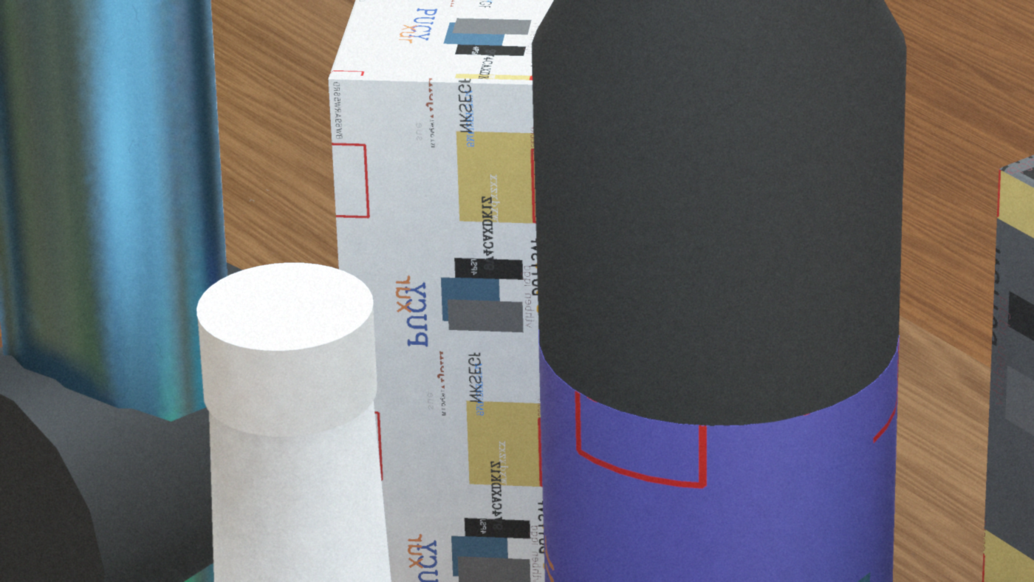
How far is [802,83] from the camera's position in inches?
34.02

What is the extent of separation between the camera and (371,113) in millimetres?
1034

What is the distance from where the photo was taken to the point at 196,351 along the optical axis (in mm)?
813

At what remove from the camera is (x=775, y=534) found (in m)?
0.916

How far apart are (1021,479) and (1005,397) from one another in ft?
0.077

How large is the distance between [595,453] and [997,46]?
8.504 ft

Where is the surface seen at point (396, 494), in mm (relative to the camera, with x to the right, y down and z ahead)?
(-34, 58, 1094)

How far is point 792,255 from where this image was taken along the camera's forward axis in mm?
880

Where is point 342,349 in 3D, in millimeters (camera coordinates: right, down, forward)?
(-29, 10, 646)

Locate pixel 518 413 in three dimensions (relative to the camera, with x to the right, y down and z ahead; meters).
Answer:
(0.000, 0.034, 1.076)

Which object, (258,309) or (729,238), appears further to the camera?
(729,238)

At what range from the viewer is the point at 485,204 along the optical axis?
3.425 ft

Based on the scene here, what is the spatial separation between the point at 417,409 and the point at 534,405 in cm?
3.3

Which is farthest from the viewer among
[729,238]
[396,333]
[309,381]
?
[396,333]

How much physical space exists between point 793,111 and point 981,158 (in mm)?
2434

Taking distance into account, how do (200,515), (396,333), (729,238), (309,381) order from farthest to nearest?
(396,333) > (729,238) > (200,515) > (309,381)

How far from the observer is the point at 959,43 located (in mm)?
3469

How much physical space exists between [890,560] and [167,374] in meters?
0.228

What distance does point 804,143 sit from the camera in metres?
0.867

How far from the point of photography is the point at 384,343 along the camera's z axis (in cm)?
106.9

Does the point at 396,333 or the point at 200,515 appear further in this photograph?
the point at 396,333

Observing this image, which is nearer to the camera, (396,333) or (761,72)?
(761,72)
